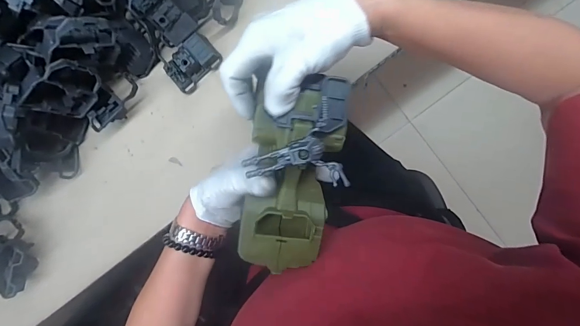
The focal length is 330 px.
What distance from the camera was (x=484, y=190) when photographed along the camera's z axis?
102.6 centimetres

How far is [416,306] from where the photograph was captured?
9.16 inches

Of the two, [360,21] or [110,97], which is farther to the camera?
[110,97]

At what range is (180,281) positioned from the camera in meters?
0.352

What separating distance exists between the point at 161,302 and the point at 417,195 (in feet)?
1.320

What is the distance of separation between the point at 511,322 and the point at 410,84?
101.1 centimetres

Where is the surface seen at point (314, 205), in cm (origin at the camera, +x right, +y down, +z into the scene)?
(2.3, 4.1, 31.5)

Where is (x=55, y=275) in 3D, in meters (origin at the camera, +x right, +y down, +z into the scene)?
(-0.321, 0.154, 0.454)

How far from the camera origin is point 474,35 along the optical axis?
0.902 ft

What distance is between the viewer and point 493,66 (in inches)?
11.51

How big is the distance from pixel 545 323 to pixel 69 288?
0.524 m

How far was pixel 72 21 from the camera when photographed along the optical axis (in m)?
0.315

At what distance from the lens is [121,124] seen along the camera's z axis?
0.441m

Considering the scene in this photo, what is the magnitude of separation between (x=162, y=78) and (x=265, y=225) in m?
0.251

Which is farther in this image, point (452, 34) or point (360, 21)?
point (452, 34)

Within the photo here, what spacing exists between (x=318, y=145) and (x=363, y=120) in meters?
0.885

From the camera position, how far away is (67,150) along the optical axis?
1.417ft

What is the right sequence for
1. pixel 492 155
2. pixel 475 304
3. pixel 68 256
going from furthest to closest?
pixel 492 155 > pixel 68 256 > pixel 475 304

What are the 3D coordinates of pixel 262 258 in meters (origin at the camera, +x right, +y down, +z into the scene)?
(-0.026, 0.091, 0.316)

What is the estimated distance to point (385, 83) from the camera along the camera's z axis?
111.5 cm

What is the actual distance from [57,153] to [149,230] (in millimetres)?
151

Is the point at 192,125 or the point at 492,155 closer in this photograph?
the point at 192,125

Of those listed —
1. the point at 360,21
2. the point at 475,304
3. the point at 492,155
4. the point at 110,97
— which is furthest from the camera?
the point at 492,155
